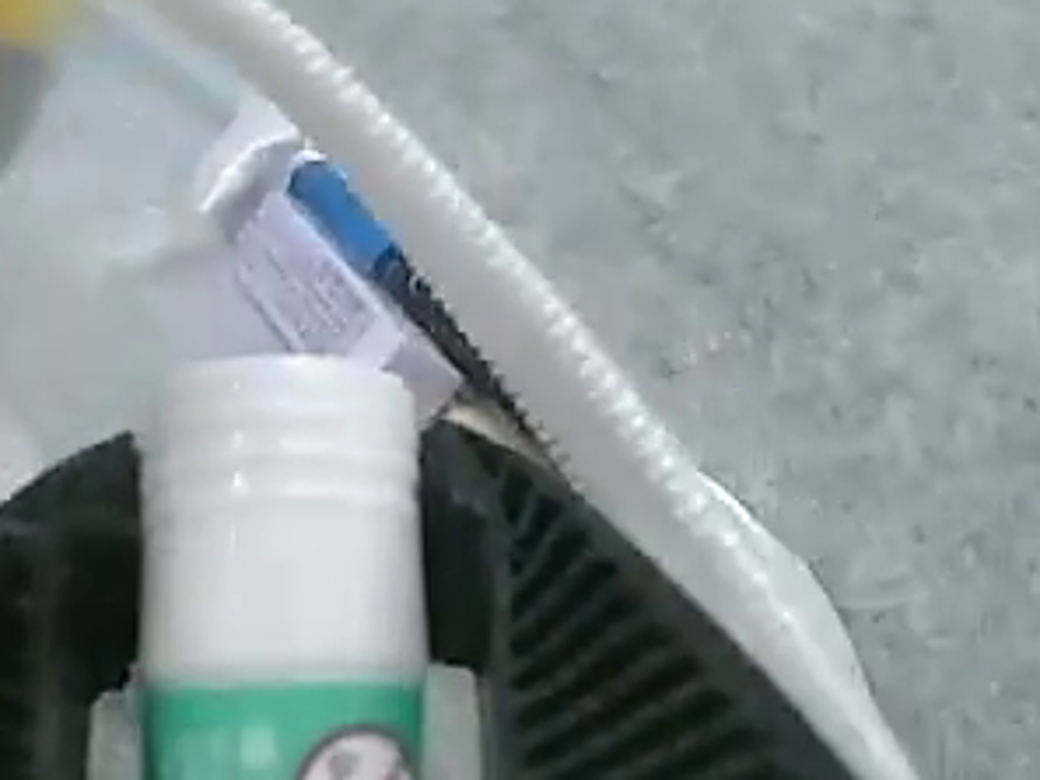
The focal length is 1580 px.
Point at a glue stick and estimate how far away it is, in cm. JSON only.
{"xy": [278, 764], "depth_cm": 11.4}
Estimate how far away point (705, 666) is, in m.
0.10
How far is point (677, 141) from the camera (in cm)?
35.9
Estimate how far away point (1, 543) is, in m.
0.11
